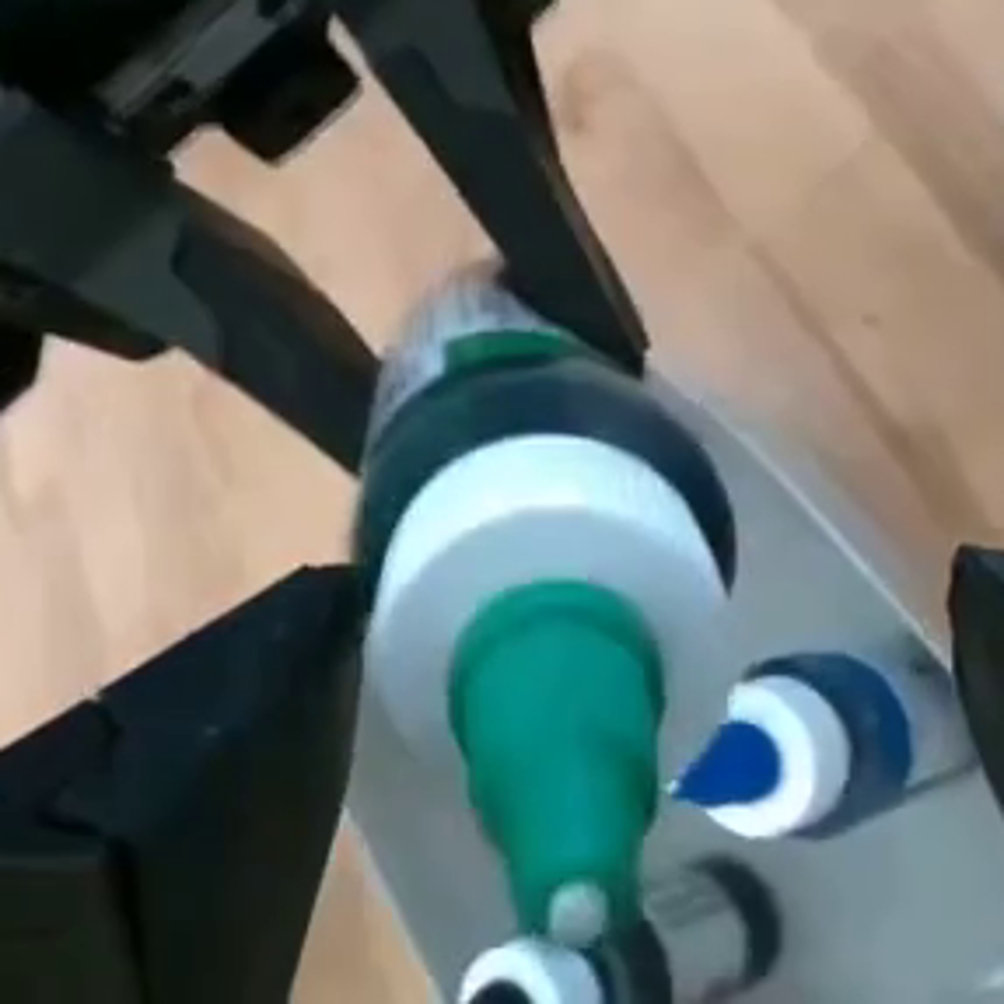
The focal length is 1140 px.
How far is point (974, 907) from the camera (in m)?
0.268
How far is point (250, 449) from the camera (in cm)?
45.2
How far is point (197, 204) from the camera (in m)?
0.148
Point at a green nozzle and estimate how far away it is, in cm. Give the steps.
Pixel: (557, 666)
Opposite edges: (463, 755), (655, 768)
Size in the image = √((655 − 463)² + (768 − 755)²) = 192 px
Actual size ≈ 1.2 cm
Depth = focal length × actual size / size in the image = 1140 × 1.2 / 192 = 7.1 cm
